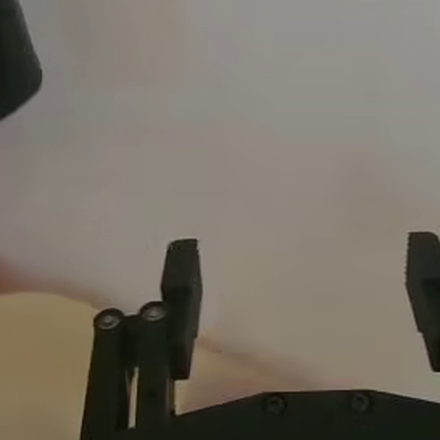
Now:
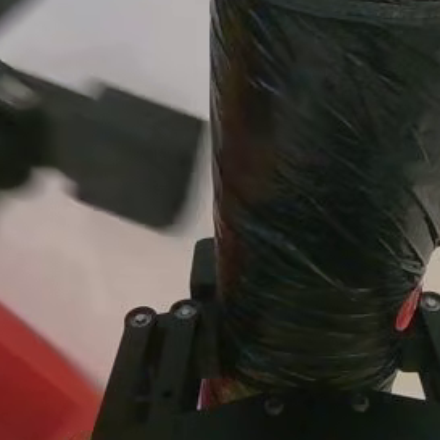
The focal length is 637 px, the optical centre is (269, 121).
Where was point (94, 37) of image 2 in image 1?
out of view
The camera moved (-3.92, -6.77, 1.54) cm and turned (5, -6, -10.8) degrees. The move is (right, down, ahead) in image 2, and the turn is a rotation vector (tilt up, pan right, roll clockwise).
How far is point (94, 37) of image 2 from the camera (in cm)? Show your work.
Same point in image 1: out of view, so can't triangulate
Depth ≈ 28.1 cm
